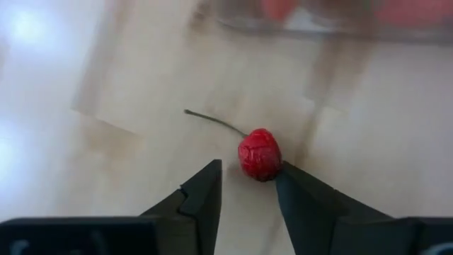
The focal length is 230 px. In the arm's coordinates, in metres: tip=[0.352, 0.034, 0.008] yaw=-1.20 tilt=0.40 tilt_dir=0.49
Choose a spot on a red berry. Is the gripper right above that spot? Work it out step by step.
Red berry: pixel (258, 154)
Spot straight below the gripper: (249, 169)
Offset right in the image ≈ 0.003 m
Offset up in the image ≈ 0.008 m
Image right, in the arm's axes = (cos(yaw), sin(yaw)) = (cos(-1.20), sin(-1.20)) = (0.362, -0.932)
Image up, in the arm's axes = (-sin(yaw), cos(yaw)) = (0.932, 0.362)
Move = offset right × image right + offset up × image up = 0.003 × (0.362, -0.932) + 0.008 × (0.932, 0.362) = (0.009, 0.000) m
Target = tip + move = (0.352, 0.034) + (0.009, 0.000) = (0.361, 0.034) m
Distance to move = √(0.009² + 0.000²) = 0.009 m
Lined up (within 0.02 m)? 0.009 < 0.02, so yes
